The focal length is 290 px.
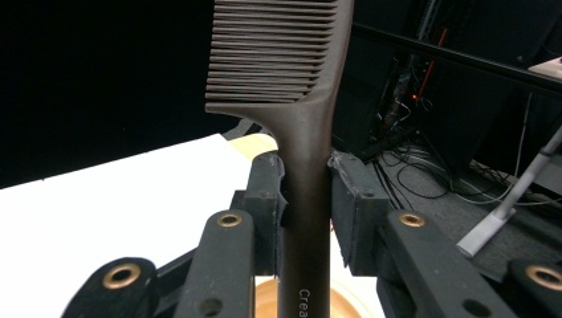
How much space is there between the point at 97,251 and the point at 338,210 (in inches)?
11.20

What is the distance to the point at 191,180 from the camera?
38.2 cm

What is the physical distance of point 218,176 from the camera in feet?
1.30

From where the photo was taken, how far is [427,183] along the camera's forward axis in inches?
60.92

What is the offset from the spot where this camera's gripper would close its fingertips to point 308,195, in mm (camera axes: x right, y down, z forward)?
(0, 4, -17)

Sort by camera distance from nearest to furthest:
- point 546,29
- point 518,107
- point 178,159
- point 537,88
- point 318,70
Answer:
point 318,70 → point 178,159 → point 537,88 → point 546,29 → point 518,107

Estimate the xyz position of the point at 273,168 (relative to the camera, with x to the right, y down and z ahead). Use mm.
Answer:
(-2, 3, 89)

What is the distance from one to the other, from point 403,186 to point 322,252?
1548 mm

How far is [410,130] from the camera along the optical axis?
1.79 m

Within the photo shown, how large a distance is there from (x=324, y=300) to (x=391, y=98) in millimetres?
1691

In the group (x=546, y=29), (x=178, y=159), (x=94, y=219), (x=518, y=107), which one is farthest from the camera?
(x=518, y=107)

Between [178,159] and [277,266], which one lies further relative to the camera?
[178,159]

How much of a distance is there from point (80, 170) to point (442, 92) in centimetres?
168.8

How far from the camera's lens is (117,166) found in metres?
0.39

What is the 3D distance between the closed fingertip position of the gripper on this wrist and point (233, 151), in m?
0.35

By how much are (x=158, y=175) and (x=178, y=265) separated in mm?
347

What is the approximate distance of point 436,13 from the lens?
1.42m

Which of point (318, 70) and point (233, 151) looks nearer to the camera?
point (318, 70)

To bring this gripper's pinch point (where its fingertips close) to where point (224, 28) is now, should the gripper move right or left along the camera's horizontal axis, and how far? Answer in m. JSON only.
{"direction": "left", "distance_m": 0.027}

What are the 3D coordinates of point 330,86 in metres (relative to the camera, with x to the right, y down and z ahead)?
(0.017, -0.024, 0.095)

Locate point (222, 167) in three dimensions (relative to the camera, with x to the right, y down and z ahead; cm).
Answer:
(-8.3, 1.2, 41.5)

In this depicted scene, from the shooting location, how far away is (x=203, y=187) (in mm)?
375

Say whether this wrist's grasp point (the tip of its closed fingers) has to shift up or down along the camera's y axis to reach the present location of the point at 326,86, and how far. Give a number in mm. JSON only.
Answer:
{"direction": "up", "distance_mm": 32}

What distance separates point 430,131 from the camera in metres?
1.66

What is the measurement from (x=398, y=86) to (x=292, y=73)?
5.498ft

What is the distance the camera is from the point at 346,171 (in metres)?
0.09

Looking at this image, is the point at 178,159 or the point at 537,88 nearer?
the point at 178,159
